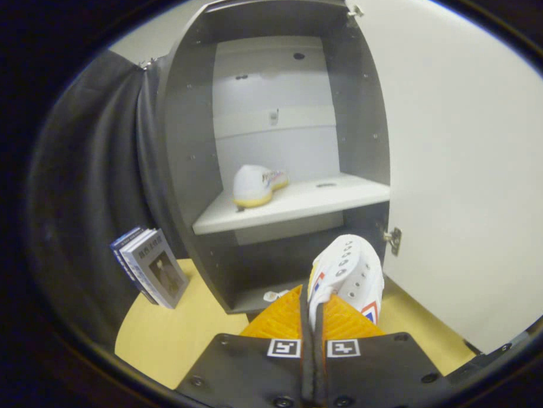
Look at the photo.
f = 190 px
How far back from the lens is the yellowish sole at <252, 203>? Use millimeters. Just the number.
329

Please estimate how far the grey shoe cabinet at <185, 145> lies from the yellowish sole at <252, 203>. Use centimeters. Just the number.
17.3

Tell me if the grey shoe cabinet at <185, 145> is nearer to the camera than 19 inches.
yes

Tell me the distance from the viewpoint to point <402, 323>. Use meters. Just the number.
0.263

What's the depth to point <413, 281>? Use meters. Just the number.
0.254

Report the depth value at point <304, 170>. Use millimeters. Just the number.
531

